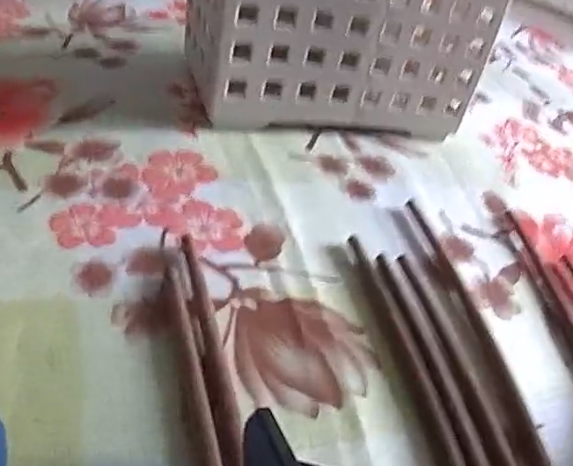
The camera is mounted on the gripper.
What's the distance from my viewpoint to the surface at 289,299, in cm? The surface at 289,299 sits about 18.5 cm away.
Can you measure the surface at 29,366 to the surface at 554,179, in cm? About 30.4 cm, straight-line.
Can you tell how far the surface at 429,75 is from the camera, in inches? It's about 10.1 in away.
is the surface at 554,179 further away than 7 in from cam Yes
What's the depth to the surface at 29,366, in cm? It's roughly 14.1 cm from the lens.
